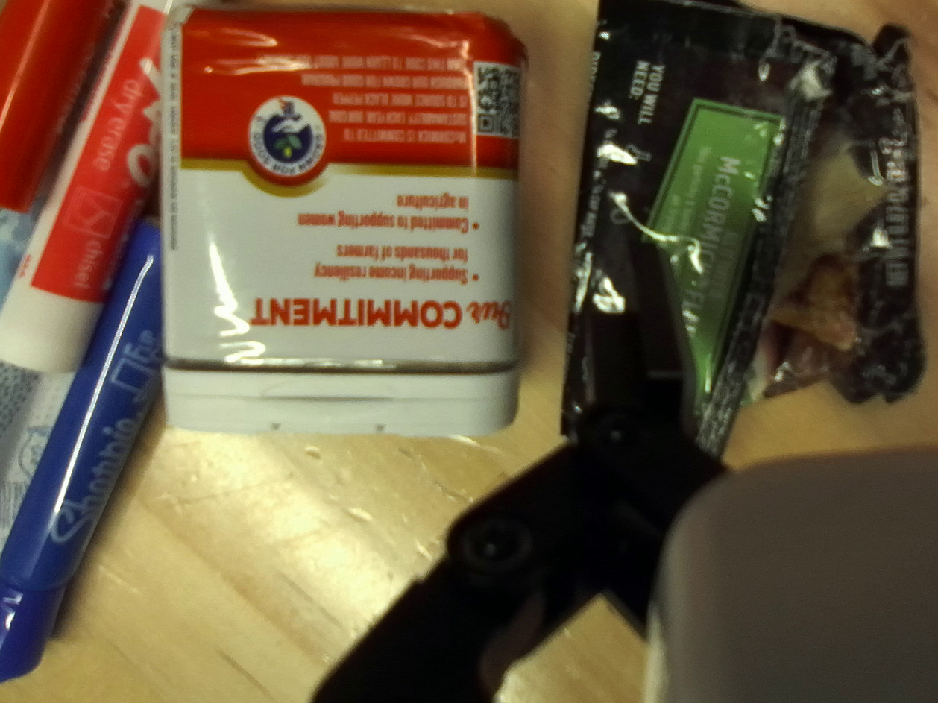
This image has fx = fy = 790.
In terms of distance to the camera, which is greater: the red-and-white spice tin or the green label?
the green label
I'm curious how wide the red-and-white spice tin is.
approximately 6.7 cm
